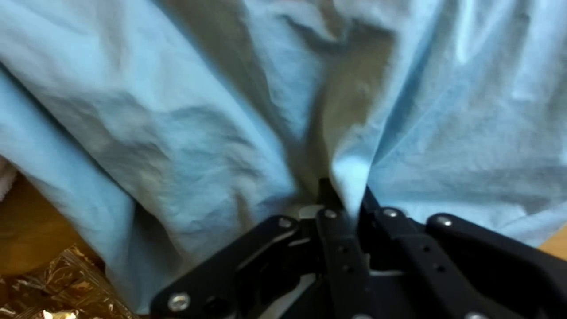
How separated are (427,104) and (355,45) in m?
0.040

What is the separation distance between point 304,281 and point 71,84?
117mm

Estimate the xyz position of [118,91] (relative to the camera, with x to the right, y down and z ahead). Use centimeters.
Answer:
(-6.6, -2.8, 12.8)

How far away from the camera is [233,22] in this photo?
0.424 ft

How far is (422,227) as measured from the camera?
0.125 metres

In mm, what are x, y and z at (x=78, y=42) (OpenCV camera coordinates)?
(-80, -46, 125)

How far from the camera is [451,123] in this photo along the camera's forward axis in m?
0.147

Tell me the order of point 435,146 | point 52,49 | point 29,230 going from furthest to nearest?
point 29,230, point 435,146, point 52,49

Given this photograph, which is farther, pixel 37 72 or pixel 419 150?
pixel 419 150

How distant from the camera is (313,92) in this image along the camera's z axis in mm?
143

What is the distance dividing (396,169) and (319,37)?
69mm

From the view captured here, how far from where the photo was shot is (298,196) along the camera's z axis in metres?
0.157

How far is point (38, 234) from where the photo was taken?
22.2 cm

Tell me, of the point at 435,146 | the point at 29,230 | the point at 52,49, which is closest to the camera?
the point at 52,49

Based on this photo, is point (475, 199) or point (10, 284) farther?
point (10, 284)

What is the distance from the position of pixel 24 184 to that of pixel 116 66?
5.56 inches

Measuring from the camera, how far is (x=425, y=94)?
0.452 ft

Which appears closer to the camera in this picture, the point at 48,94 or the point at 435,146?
the point at 48,94

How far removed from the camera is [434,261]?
3.63 inches

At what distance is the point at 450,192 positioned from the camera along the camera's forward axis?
0.160m

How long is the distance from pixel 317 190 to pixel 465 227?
0.064m

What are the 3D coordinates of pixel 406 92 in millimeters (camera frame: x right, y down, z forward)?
(52, -30, 140)

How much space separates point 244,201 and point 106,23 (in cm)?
9.3
